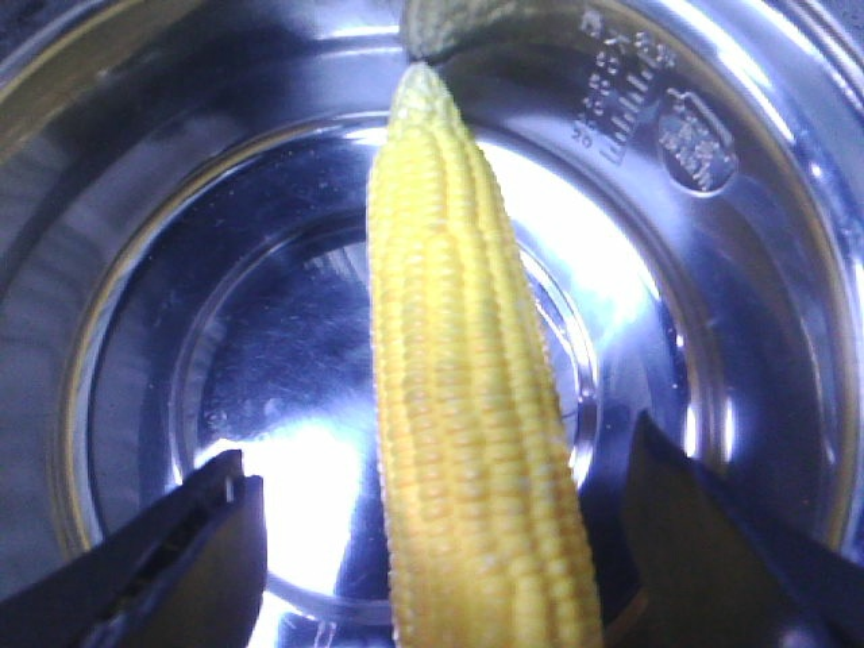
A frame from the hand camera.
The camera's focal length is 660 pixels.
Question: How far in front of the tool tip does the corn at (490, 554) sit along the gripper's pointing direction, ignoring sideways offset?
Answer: 17 mm.

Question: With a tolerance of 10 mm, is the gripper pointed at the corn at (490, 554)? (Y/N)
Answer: N.

